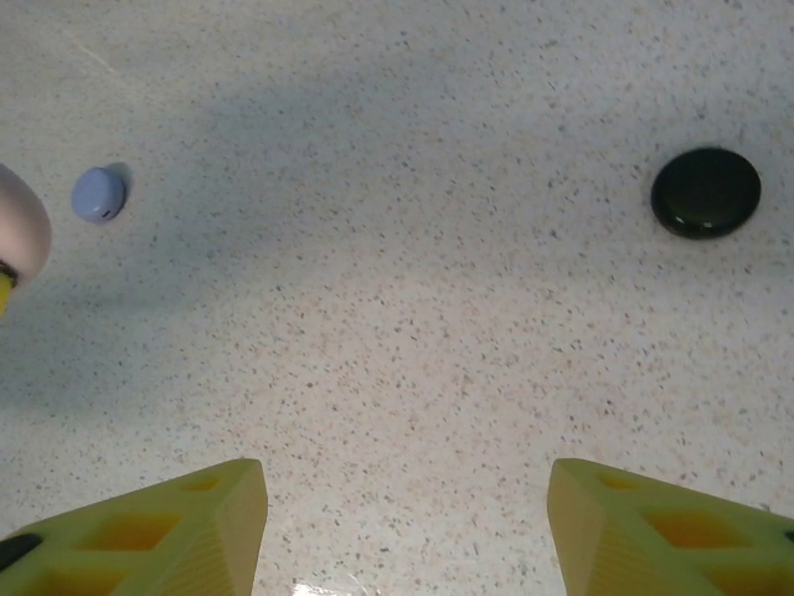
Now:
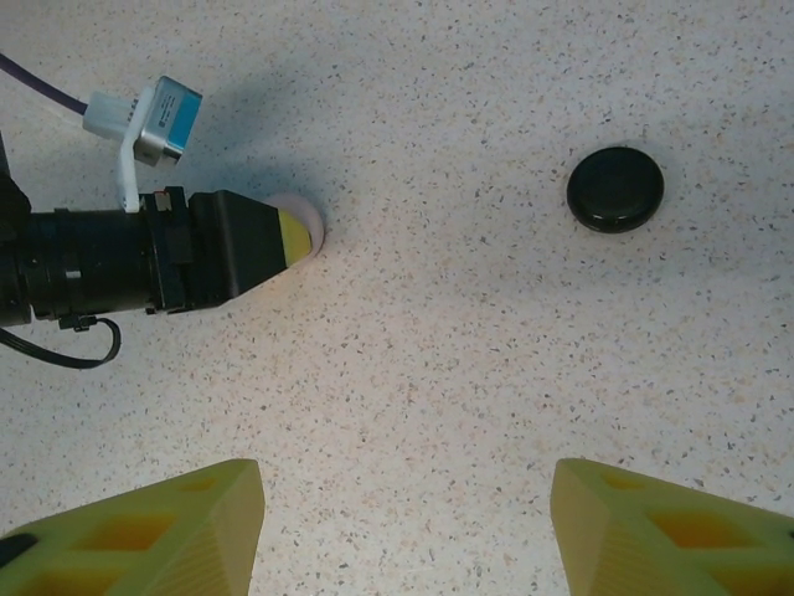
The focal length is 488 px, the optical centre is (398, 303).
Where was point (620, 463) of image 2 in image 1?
[682, 479]
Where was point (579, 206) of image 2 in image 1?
[663, 208]
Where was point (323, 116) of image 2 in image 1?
[387, 86]
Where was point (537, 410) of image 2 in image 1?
[598, 416]
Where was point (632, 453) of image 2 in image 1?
[695, 470]
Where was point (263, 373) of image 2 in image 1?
[311, 350]
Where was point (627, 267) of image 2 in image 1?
[707, 277]
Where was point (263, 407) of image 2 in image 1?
[309, 385]
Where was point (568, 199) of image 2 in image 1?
[652, 199]
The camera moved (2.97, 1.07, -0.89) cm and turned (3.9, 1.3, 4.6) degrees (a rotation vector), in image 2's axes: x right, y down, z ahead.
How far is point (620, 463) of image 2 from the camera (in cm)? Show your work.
Match in image 1: (682, 479)
Lens distortion: small
Without the rotation = (682, 479) rotated by (-3.9, -1.3, -4.6) degrees = (689, 491)
Disparity in x = 689 - 620 = 69 px
Pixels from centre = 689 - 398 = 291 px
Depth = (focal length * move right - pixels from centre * move ahead) / disparity = (488 * 2.97 - 291 * (-0.89)) / 69 = (1449.36 - (-258.99)) / 69 = 1708.35 / 69 = 24.8 cm
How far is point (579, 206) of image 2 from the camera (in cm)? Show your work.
Match in image 1: (663, 208)
Lens distortion: small
Without the rotation = (663, 208) rotated by (-3.9, -1.3, -4.6) degrees = (639, 223)
Disparity in x = 639 - 579 = 60 px
Pixels from centre = 639 - 398 = 241 px
Depth = (focal length * move right - pixels from centre * move ahead) / disparity = (488 * 2.97 - 241 * (-0.89)) / 60 = (1449.36 - (-214.49)) / 60 = 1663.85 / 60 = 27.7 cm
